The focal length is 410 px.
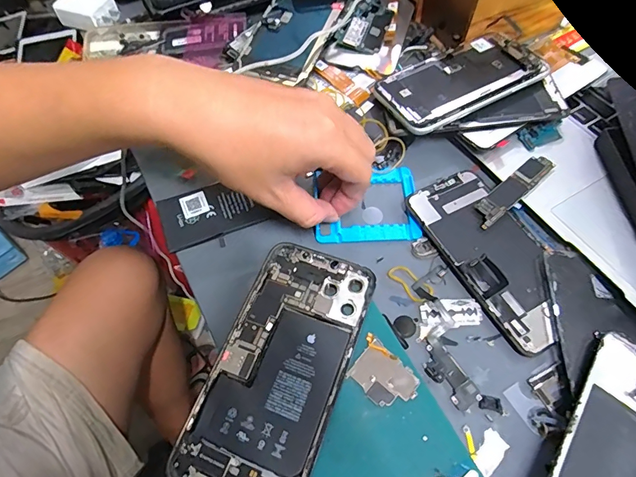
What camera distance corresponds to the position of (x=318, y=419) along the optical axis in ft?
0.781

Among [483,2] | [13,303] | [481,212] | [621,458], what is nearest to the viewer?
[621,458]

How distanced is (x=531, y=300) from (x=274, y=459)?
20.2cm

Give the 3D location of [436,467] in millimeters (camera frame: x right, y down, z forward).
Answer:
(66, 128, 230)

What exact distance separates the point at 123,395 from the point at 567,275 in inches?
20.46

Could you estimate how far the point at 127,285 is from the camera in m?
0.549

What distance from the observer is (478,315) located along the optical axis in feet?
0.955

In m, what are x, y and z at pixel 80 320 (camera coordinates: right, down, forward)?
(-0.297, 0.103, 0.516)

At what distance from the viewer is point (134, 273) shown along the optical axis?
0.566 m

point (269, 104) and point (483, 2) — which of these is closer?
point (269, 104)

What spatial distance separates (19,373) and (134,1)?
457mm

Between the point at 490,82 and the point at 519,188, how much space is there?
102 millimetres

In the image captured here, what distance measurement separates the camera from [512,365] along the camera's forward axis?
27.3cm

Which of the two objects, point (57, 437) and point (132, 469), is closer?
point (57, 437)

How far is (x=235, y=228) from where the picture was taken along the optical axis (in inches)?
13.05

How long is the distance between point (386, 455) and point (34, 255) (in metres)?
1.246

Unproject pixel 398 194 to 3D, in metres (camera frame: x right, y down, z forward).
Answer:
(0.068, -0.036, 0.347)

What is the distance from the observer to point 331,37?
41.2cm

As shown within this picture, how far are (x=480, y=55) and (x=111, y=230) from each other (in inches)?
28.79

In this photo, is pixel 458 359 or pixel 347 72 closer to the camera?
pixel 458 359

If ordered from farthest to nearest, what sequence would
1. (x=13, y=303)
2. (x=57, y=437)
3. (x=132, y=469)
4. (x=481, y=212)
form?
(x=13, y=303), (x=132, y=469), (x=57, y=437), (x=481, y=212)

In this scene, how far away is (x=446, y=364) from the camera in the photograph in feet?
0.886

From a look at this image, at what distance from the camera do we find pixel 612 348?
262 millimetres
